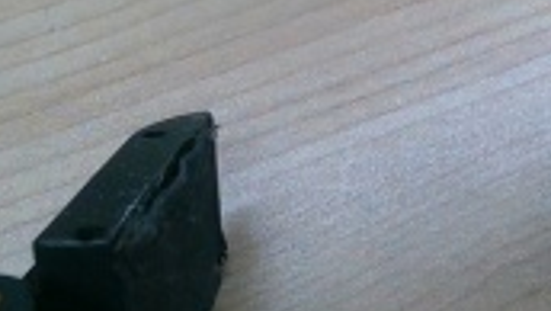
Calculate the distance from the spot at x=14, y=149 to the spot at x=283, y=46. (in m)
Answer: The distance is about 0.049 m.
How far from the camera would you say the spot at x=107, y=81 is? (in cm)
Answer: I'd say 12.7 cm.
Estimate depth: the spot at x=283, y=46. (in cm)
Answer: Close to 12.7 cm.
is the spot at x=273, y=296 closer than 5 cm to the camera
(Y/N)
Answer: N
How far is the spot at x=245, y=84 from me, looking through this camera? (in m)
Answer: Close to 0.124 m.
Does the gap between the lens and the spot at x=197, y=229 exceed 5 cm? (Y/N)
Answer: Y
